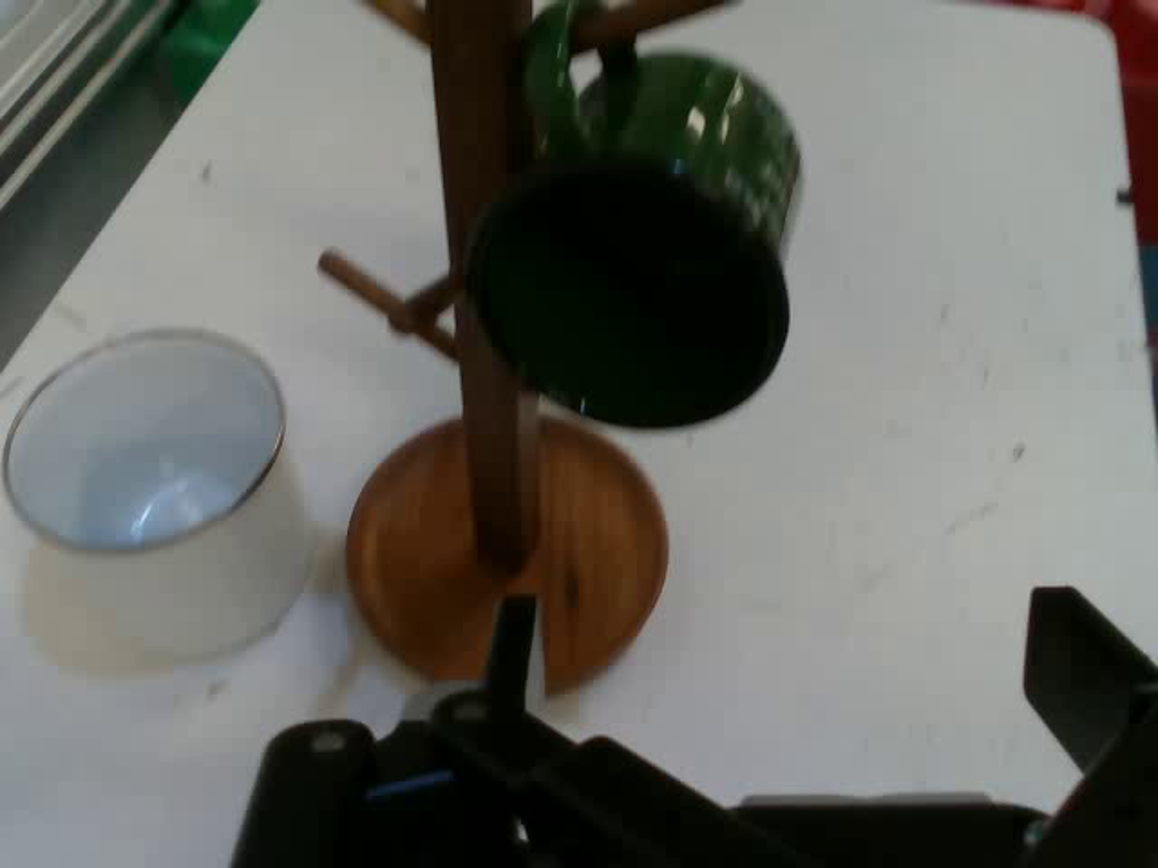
The object referred to as the white mug at [147, 469] is roughly 14.3 cm long.
In terms of distance to the camera, between the white mug at [147, 469] and the green mug at [625, 279] the larger belongs to the white mug.
